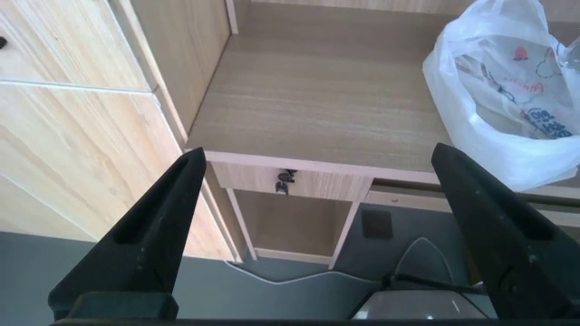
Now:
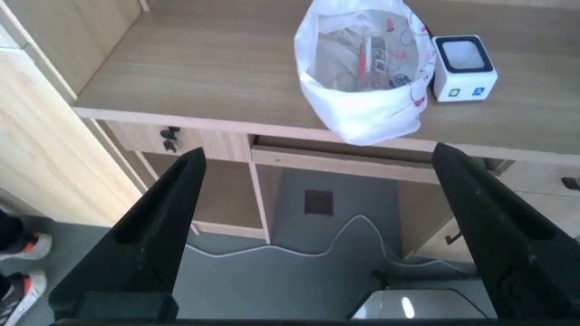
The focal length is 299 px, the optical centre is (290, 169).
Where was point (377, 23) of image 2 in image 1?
[502, 51]
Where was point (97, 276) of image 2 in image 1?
on the gripper
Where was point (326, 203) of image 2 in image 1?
[385, 224]
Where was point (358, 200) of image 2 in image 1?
[418, 221]
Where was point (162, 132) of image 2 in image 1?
[280, 176]
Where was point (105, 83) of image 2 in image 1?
[214, 120]
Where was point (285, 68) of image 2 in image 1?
[405, 101]
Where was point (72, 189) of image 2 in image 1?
hidden
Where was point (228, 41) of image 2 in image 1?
[334, 69]
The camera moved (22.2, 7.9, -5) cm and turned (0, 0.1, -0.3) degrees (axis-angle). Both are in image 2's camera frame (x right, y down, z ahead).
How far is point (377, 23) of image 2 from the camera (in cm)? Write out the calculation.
Same point in image 1: (502, 51)
Lens distortion: small
Corrected for the turn = (502, 51) rotated by (0, -0.1, 0.3) degrees = (502, 52)
Parallax in x = 502 - 377 = 125 px
Pixels from centre = 502 - 290 = 212 px
Depth = (focal length * move right - pixels from centre * move ahead) / parallax = (299 * 22.2 - 212 * (-5)) / 125 = (6637.8 - (-1060)) / 125 = 7697.8 / 125 = 61.6 cm
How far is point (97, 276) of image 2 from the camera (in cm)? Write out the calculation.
Same point in image 1: it moves with the camera, so can't triangulate
Depth ~ 7.2 cm
